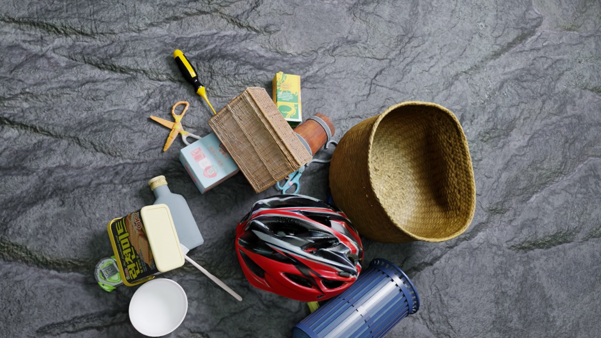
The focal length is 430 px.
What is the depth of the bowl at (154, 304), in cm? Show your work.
Opposite edges: (128, 307), (188, 307)
Physical size across the line of sight ≈ 11.3 cm
Size in the image = 188 - 128 = 60 px
Distance from the camera = focal length · physical size / size in the image = 430 · 11.3 / 60 = 81.0 cm
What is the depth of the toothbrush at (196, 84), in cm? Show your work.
Opposite edges: (174, 50), (215, 113)
Physical size across the line of sight ≈ 16.8 cm
Size in the image = √((215 - 174)² + (113 - 50)²) = 75 px
Distance from the camera = focal length · physical size / size in the image = 430 · 16.8 / 75 = 96.3 cm
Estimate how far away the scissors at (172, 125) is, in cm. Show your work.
Opposite edges: (173, 105), (189, 144)
Physical size across the line of sight ≈ 9.2 cm
Size in the image = √((189 - 173)² + (144 - 105)²) = 42 px
Distance from the camera = focal length · physical size / size in the image = 430 · 9.2 / 42 = 94.2 cm
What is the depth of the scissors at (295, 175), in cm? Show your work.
Opposite edges: (275, 186), (311, 162)
Physical size across the line of sight ≈ 10.0 cm
Size in the image = √((311 - 275)² + (186 - 162)²) = 43 px
Distance from the camera = focal length · physical size / size in the image = 430 · 10.0 / 43 = 100.0 cm
